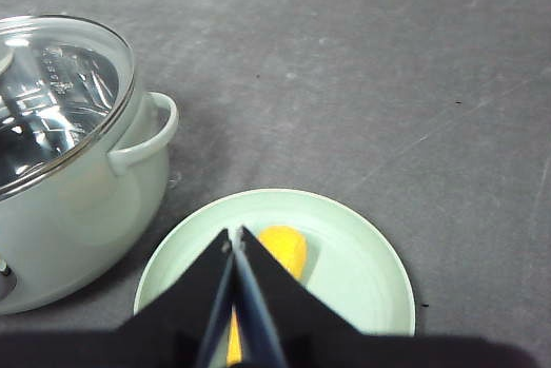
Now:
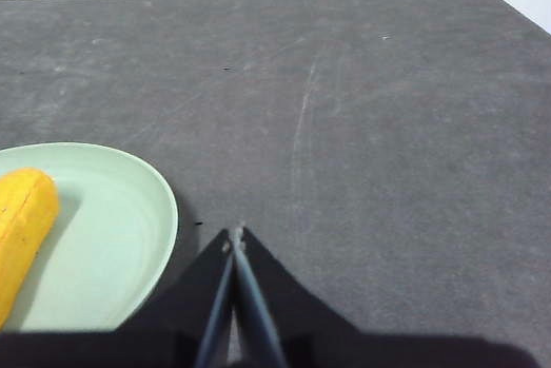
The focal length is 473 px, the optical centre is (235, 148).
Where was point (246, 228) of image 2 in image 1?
[472, 324]
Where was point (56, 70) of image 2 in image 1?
[288, 76]
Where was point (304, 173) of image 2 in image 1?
[537, 270]
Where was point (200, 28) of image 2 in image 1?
[431, 35]
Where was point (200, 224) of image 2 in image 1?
[427, 306]
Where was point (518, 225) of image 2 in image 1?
out of view
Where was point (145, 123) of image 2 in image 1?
[374, 166]
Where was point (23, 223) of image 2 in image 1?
hidden
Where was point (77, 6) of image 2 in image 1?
out of view
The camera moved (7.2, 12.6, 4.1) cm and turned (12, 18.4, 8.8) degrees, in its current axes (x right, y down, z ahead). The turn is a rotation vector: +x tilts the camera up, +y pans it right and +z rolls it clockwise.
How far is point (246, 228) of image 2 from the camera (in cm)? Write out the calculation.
Match in image 1: (472, 324)
Lens distortion: small
Corrected for the turn = (472, 324) rotated by (-12, -18.4, -8.8) degrees = (346, 392)
Disparity in y = 392 - 228 = 164 px
Pixels from centre = 392 - 148 = 244 px
Depth = (focal length * move down - pixels from centre * move ahead) / disparity = (473 * 12.6 - 244 * 4.1) / 164 = (5959.8 - 1000.4) / 164 = 4959.4 / 164 = 30.2 cm
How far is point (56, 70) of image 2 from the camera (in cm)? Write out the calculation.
Match in image 1: (288, 76)
Lens distortion: small
Corrected for the turn = (288, 76) rotated by (-12, -18.4, -8.8) degrees = (131, 180)
Disparity in y = 180 - 70 = 110 px
Pixels from centre = 180 - 148 = 32 px
Depth = (focal length * move down - pixels from centre * move ahead) / disparity = (473 * 12.6 - 32 * 4.1) / 110 = (5959.8 - 131.2) / 110 = 5828.6 / 110 = 53.0 cm
